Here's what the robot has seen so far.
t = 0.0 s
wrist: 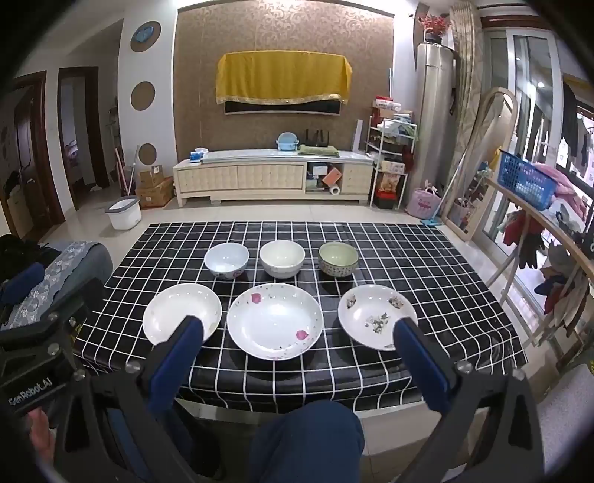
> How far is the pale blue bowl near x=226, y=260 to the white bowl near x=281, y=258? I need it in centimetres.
14.0 centimetres.
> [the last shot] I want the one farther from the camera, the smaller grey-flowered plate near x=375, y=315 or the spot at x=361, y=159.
The spot at x=361, y=159.
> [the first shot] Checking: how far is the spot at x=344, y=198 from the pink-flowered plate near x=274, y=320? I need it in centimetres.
196.9 centimetres.
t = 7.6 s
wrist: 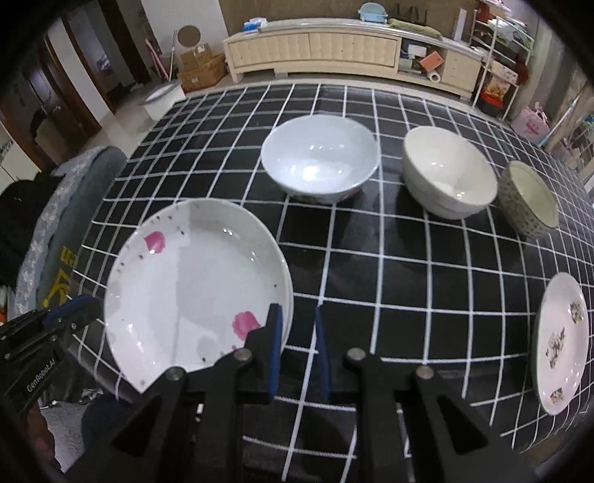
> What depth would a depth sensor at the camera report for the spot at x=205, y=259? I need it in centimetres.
18.4 centimetres.
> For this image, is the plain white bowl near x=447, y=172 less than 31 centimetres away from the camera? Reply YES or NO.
YES.
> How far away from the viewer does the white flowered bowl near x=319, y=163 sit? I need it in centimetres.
23.0 centimetres.
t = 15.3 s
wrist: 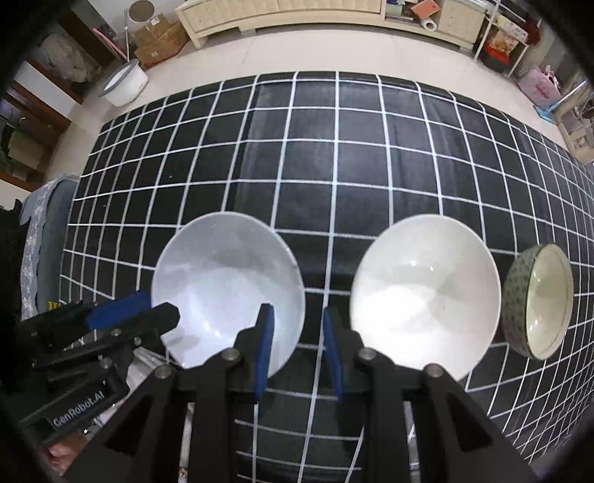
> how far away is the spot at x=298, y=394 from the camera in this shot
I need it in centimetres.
19.2 centimetres.
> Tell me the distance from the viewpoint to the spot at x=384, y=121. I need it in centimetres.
22.2 centimetres.
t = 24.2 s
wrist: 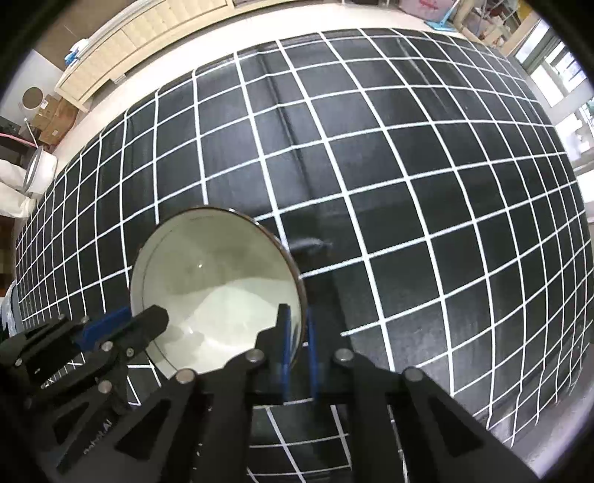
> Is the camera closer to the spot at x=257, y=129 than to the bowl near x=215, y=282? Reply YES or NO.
NO.
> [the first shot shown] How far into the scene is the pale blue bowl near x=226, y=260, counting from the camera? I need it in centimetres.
54.1 centimetres.
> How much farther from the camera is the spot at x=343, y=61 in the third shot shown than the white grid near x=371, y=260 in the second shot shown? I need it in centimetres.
60.8 centimetres.
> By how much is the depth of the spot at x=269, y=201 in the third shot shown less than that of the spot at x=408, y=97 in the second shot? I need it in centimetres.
7.7 centimetres.
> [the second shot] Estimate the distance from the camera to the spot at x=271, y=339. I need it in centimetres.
8.6 centimetres.
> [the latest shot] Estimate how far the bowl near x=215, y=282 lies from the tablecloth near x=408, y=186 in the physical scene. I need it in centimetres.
17.1 centimetres.
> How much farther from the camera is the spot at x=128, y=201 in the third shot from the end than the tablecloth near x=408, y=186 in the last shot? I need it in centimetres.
12.0 centimetres.
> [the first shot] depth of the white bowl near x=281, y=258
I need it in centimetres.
55.1 centimetres.
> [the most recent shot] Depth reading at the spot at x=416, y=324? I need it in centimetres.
14.9 centimetres.
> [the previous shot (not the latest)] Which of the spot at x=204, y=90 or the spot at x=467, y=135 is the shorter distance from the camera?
The spot at x=467, y=135.
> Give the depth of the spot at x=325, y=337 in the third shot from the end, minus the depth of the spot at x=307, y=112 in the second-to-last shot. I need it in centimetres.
-14.8 centimetres.
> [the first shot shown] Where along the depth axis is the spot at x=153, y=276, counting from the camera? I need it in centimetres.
50.7 centimetres.
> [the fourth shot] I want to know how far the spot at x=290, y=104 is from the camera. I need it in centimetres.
17.8 centimetres.
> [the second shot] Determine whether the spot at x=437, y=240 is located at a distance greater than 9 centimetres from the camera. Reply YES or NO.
YES.
